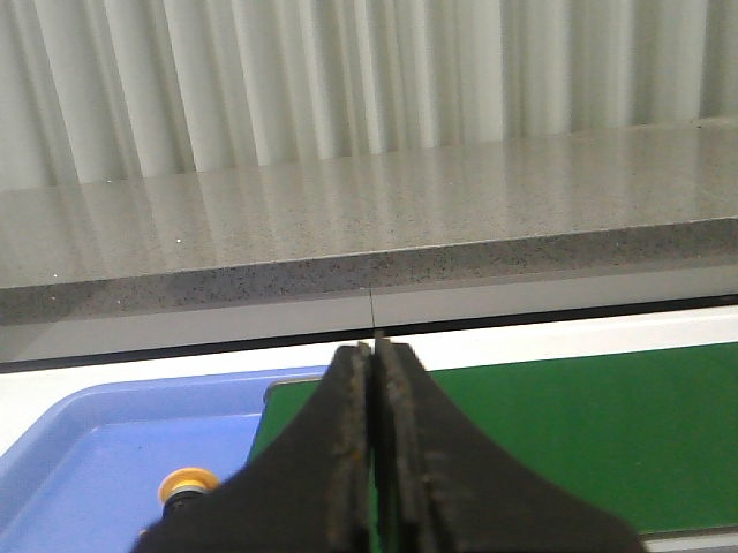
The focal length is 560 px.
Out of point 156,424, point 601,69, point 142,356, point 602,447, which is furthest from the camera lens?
point 601,69

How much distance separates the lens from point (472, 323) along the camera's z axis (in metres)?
0.595

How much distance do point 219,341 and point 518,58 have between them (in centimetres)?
75.9

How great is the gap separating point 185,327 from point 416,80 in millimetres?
675

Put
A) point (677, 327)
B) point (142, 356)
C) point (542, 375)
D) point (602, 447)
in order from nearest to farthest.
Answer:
point (602, 447)
point (542, 375)
point (677, 327)
point (142, 356)

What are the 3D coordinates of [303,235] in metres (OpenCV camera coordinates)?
(-0.075, -0.018, 0.644)

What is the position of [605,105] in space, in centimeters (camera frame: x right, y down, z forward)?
(43.5, -26.9, 105.0)

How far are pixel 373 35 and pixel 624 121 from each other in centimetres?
48.9

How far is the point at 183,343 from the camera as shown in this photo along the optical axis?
60.6 cm

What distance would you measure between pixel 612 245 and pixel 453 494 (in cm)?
54.6

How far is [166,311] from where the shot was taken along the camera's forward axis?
0.591 metres

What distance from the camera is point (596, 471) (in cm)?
28.8

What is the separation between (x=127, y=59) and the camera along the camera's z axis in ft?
3.502

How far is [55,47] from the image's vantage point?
1.054 metres

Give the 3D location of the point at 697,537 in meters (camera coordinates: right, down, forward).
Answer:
(0.142, 0.124, 0.246)

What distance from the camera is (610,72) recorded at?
1023 millimetres

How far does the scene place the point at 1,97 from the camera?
1089 millimetres

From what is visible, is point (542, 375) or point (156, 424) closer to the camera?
point (542, 375)

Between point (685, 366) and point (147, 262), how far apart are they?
0.513m

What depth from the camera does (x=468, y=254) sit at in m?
0.563

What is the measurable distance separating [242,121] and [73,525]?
2.821ft

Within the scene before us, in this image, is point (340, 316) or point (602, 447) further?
point (340, 316)

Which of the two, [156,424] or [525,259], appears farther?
[525,259]
